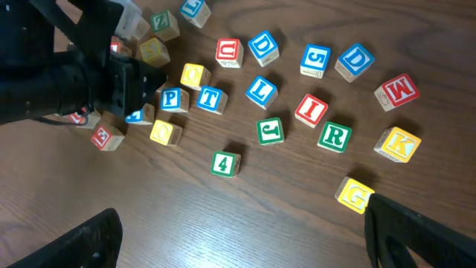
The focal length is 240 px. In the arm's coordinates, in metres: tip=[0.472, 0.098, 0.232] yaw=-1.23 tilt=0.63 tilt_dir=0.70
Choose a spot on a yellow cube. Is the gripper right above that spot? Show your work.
Yellow cube: at (352, 194)
Spot straight below the gripper: (279, 185)
Gap right in the image ~ 0.084 m
Gap up in the image ~ -0.006 m
Image right, in the arm's axes = (cos(yaw), sin(yaw)) = (cos(-1.23), sin(-1.23)) = (0.334, -0.942)
Image up, in the arm's axes = (-sin(yaw), cos(yaw)) = (0.942, 0.334)
Move = gap right * image right + gap up * image up = 0.084 * (0.334, -0.942) + (-0.006) * (0.942, 0.334) = (0.022, -0.081) m
Target = tip + move = (0.472, 0.098) + (0.022, -0.081) = (0.494, 0.017) m
Length of the move = sqrt(0.022**2 + (-0.081)**2) = 0.084 m
Lined up (within 0.02 m)? 0.084 >= 0.02, so no
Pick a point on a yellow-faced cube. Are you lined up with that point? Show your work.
Yellow-faced cube: at (195, 74)
Spot straight below the gripper: (279, 185)
Gap right in the image ~ -0.110 m
Gap up in the image ~ 0.151 m
Image right, in the arm's axes = (cos(yaw), sin(yaw)) = (cos(-1.23), sin(-1.23)) = (0.334, -0.942)
Image up, in the arm's axes = (-sin(yaw), cos(yaw)) = (0.942, 0.334)
Move = gap right * image right + gap up * image up = -0.110 * (0.334, -0.942) + 0.151 * (0.942, 0.334) = (0.106, 0.154) m
Target = tip + move = (0.472, 0.098) + (0.106, 0.154) = (0.578, 0.252) m
Length of the move = sqrt(0.106**2 + 0.154**2) = 0.187 m
Lined up (within 0.02 m)? 0.187 >= 0.02, so no
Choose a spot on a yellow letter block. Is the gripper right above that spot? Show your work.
Yellow letter block: at (166, 133)
Spot straight below the gripper: (279, 185)
Gap right in the image ~ -0.154 m
Gap up in the image ~ 0.071 m
Image right, in the arm's axes = (cos(yaw), sin(yaw)) = (cos(-1.23), sin(-1.23)) = (0.334, -0.942)
Image up, in the arm's axes = (-sin(yaw), cos(yaw)) = (0.942, 0.334)
Move = gap right * image right + gap up * image up = -0.154 * (0.334, -0.942) + 0.071 * (0.942, 0.334) = (0.015, 0.169) m
Target = tip + move = (0.472, 0.098) + (0.015, 0.169) = (0.487, 0.267) m
Length of the move = sqrt(0.015**2 + 0.169**2) = 0.170 m
Lined up (within 0.02 m)? 0.170 >= 0.02, so no
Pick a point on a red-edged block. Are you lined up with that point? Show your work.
Red-edged block: at (311, 110)
Spot straight below the gripper: (279, 185)
Gap right in the image ~ 0.042 m
Gap up in the image ~ 0.092 m
Image right, in the arm's axes = (cos(yaw), sin(yaw)) = (cos(-1.23), sin(-1.23)) = (0.334, -0.942)
Image up, in the arm's axes = (-sin(yaw), cos(yaw)) = (0.942, 0.334)
Move = gap right * image right + gap up * image up = 0.042 * (0.334, -0.942) + 0.092 * (0.942, 0.334) = (0.101, -0.009) m
Target = tip + move = (0.472, 0.098) + (0.101, -0.009) = (0.573, 0.089) m
Length of the move = sqrt(0.101**2 + (-0.009)**2) = 0.101 m
Lined up (within 0.02 m)? 0.101 >= 0.02, so no
